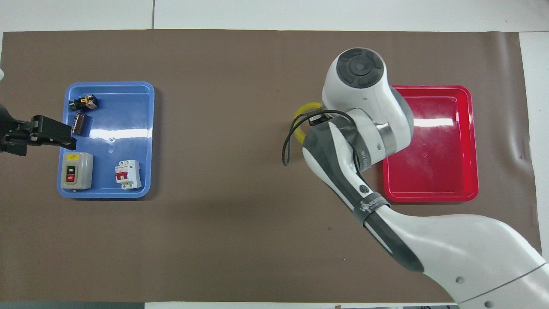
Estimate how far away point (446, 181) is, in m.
0.843
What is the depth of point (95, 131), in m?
0.860
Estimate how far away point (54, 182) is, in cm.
83.7
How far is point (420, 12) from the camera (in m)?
0.913
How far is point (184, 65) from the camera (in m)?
0.886
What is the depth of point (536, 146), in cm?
85.7
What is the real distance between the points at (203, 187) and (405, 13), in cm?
81.1
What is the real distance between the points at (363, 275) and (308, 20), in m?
0.769
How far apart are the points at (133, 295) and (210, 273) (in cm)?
21.8
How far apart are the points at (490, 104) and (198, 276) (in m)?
0.989
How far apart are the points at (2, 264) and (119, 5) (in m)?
0.821
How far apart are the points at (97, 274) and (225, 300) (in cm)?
36.3
